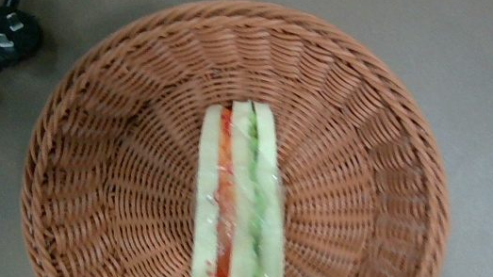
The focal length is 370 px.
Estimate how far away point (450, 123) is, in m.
0.285
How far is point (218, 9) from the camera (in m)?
0.228
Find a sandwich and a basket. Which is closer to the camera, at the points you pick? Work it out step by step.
Sandwich: pixel (238, 216), depth ≈ 20.2 cm
Basket: pixel (111, 170), depth ≈ 28.5 cm
Depths: 20.2 < 28.5
Closer to the camera: sandwich
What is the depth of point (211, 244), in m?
0.191
